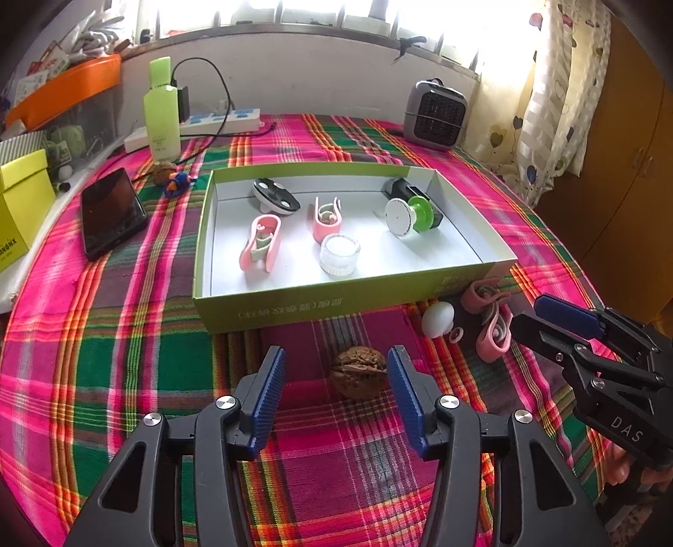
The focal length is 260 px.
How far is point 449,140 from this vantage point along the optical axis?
1.342 feet

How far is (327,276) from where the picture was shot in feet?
0.598

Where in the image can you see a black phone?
(109, 213)

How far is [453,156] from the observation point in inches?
17.28

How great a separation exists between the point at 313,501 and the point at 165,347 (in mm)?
122

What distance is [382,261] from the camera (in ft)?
0.662

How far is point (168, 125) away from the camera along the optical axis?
23.6 centimetres

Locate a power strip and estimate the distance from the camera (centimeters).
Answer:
(219, 122), 32.7 centimeters

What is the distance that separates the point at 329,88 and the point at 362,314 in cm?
58.2

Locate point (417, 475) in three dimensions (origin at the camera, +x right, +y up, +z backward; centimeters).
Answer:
(4.4, -10.2, -10.8)

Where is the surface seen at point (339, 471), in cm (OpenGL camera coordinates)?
(0.2, -9.3, -10.7)

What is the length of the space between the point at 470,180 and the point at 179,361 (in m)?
0.453

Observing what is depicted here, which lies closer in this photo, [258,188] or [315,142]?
[258,188]

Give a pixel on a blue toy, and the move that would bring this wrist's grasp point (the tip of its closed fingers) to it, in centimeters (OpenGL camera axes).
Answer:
(174, 181), offset (-16.6, 14.3, -8.3)

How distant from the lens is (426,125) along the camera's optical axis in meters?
0.388

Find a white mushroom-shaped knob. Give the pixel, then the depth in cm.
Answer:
(438, 319), 15.1 cm

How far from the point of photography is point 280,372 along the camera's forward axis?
11.0 cm

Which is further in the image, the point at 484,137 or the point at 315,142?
the point at 484,137

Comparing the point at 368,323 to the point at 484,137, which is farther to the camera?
the point at 484,137

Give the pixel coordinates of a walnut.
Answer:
(358, 375)

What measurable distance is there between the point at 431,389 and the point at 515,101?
822 millimetres

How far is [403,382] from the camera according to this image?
9.3cm

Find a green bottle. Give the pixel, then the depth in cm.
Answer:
(162,111), 21.6 cm
